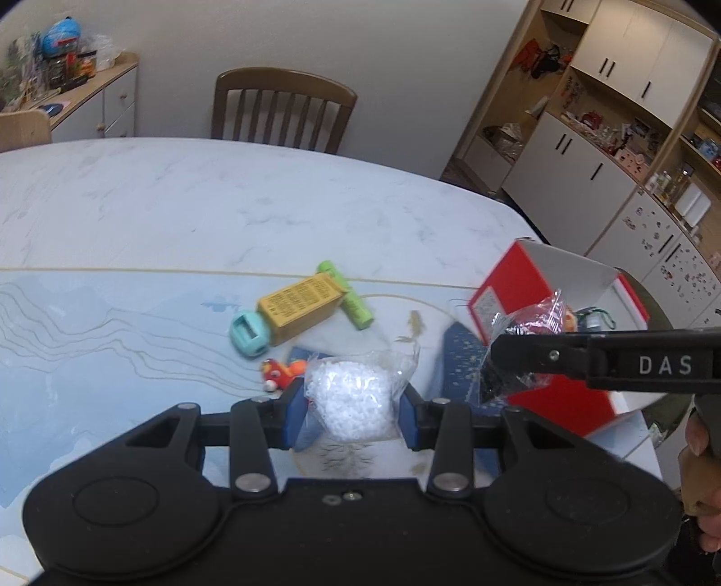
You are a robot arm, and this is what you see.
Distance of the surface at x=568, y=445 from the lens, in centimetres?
Estimated at 7.0 centimetres.
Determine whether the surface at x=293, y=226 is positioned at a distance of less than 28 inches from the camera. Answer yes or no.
Yes
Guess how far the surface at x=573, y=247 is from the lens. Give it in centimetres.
Maybe 191.1 centimetres.
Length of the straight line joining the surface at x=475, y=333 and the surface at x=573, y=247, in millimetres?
Somewhere around 2098 millimetres.
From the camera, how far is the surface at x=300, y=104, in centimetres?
Around 96.4 centimetres.
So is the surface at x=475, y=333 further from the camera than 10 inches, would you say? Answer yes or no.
Yes
